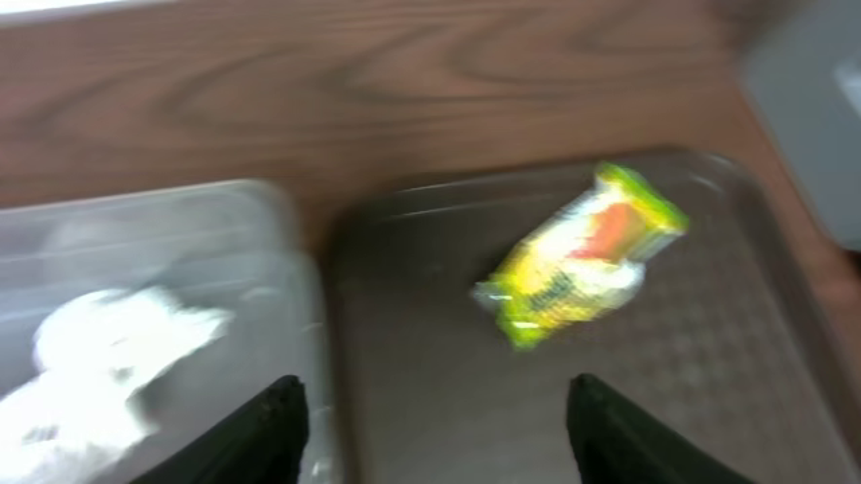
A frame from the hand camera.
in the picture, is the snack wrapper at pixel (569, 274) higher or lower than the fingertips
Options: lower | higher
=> higher
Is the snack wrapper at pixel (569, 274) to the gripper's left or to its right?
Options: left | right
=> right
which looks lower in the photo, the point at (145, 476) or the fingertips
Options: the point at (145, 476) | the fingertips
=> the point at (145, 476)
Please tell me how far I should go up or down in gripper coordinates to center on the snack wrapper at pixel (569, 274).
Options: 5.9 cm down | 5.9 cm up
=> 5.9 cm down
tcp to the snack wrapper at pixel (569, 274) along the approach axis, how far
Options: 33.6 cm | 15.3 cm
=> 15.3 cm
